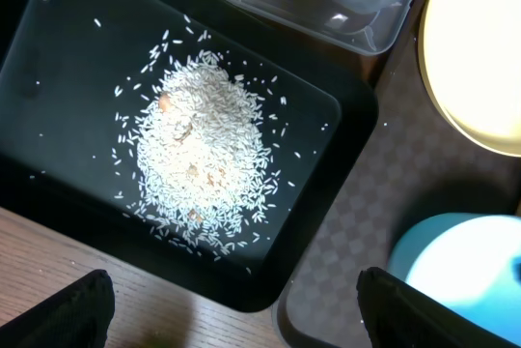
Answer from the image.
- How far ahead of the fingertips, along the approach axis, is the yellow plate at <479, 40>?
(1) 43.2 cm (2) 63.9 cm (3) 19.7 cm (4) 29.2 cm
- 3
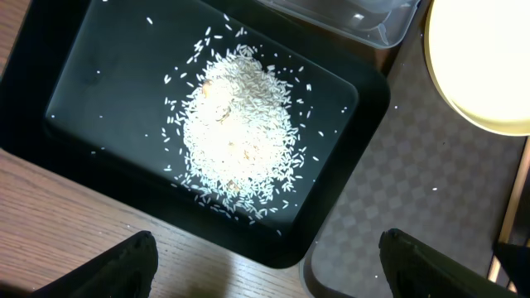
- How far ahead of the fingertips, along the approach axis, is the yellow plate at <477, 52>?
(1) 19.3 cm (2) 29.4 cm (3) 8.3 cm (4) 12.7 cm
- 1
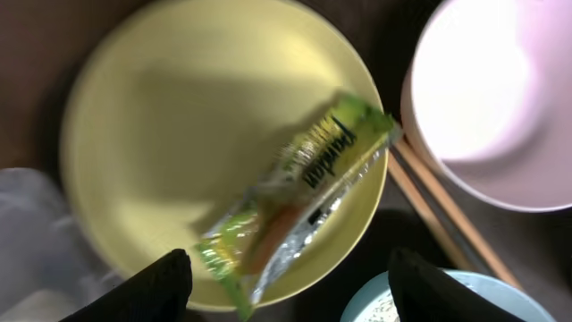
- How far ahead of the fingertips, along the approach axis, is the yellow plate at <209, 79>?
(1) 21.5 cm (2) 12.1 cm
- 2
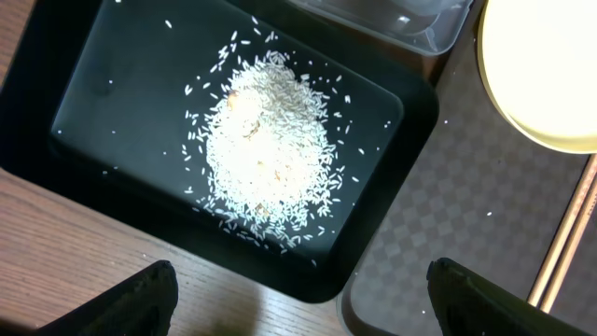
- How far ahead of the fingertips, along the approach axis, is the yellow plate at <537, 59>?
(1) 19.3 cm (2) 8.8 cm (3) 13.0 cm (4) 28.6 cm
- 1
